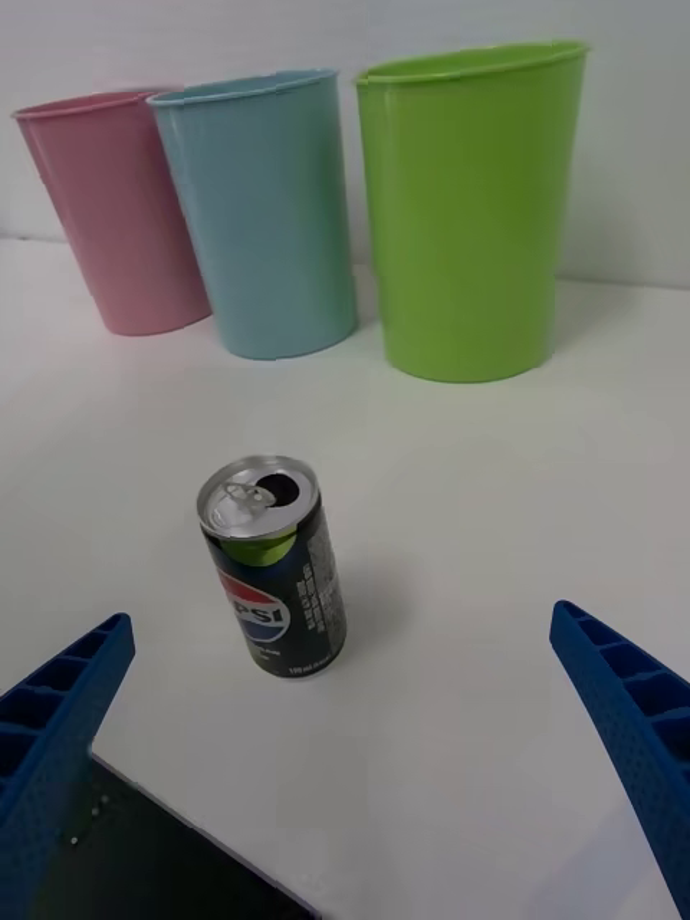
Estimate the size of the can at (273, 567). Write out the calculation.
Actual size ≈ 10.8 cm
Edge pixels: (249, 458), (297, 675)
Apparent size = √((297 - 249)² + (675 - 458)²) = 222 px
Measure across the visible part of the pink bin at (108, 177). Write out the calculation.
Actual size ≈ 27.1 cm
Edge pixels: (85, 96), (139, 334)
Apparent size = √((139 - 85)² + (334 - 96)²) = 244 px
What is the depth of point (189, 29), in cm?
65.2
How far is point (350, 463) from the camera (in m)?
0.41
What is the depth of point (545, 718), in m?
0.25
